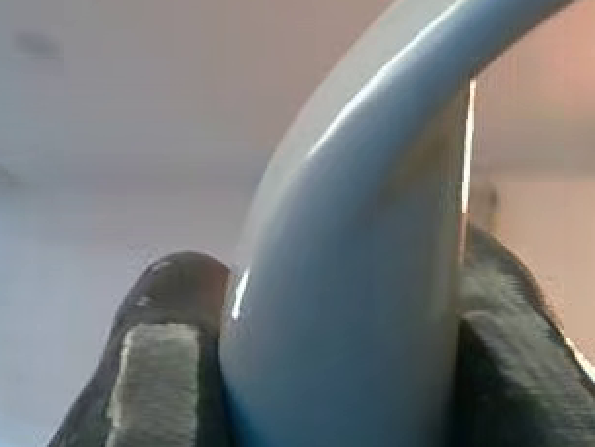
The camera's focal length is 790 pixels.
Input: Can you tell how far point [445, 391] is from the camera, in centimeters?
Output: Close to 6.7 centimeters.
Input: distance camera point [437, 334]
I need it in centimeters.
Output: The depth is 6.5 centimeters.
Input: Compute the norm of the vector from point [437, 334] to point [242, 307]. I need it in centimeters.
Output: That's roughly 1.6 centimeters.
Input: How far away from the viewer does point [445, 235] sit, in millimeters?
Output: It's 65 millimeters away.
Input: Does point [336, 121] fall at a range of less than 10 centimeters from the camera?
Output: yes
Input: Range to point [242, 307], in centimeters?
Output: The camera is 6.5 centimeters from point [242, 307].
